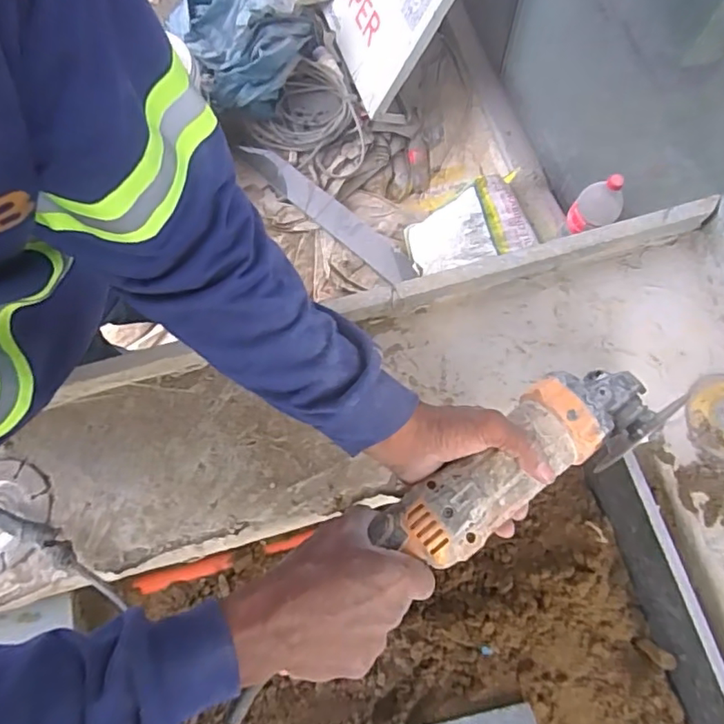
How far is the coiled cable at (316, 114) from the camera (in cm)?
163.0
